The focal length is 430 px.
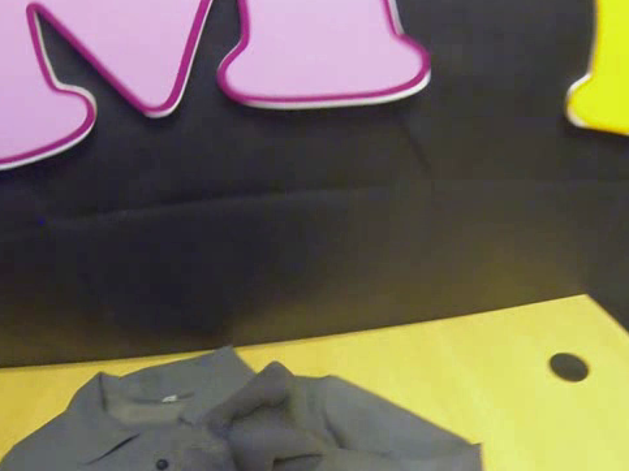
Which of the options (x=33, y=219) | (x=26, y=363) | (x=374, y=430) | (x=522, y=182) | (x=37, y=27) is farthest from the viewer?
(x=26, y=363)

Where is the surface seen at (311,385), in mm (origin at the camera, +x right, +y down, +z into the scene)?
(1, 183, 425)

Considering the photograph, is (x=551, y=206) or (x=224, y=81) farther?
(x=551, y=206)

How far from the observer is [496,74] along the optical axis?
0.326 m

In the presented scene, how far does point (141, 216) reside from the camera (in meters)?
0.346

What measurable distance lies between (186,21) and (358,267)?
12.42 inches

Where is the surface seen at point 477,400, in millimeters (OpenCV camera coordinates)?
(189, 196, 409)

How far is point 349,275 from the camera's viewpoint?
45.0 cm

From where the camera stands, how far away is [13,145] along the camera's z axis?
25.8cm

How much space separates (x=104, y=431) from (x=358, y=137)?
0.428 m

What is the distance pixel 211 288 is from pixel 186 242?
0.242 ft

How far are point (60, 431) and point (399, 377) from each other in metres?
0.408

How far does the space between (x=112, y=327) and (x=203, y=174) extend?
25.0 cm

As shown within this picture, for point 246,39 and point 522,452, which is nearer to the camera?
point 246,39

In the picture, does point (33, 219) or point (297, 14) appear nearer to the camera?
point (297, 14)

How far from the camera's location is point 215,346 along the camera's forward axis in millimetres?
494

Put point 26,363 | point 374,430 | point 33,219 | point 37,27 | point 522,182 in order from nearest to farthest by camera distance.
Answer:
1. point 37,27
2. point 33,219
3. point 374,430
4. point 522,182
5. point 26,363

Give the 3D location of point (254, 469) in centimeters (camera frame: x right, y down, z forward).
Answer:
(-1.8, 9.1, 12.3)

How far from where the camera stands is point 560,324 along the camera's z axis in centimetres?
52.1

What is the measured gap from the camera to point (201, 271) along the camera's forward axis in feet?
1.327

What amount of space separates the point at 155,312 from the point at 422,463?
331 millimetres

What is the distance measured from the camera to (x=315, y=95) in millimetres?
311

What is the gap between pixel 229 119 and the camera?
311mm
